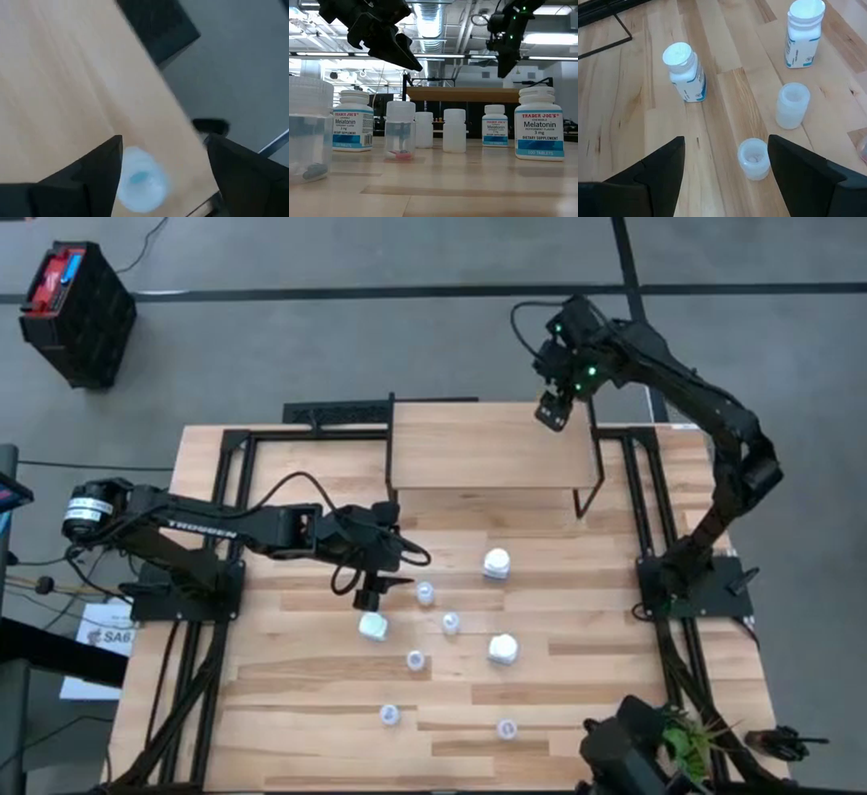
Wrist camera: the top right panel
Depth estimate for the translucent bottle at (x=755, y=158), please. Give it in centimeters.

18.9

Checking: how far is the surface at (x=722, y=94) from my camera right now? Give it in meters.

0.301

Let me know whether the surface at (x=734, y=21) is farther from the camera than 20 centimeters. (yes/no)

Yes

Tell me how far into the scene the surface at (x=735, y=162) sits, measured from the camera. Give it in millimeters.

248

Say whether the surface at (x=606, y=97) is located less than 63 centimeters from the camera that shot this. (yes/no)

Yes

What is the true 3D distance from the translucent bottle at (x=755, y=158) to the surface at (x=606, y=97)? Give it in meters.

0.296

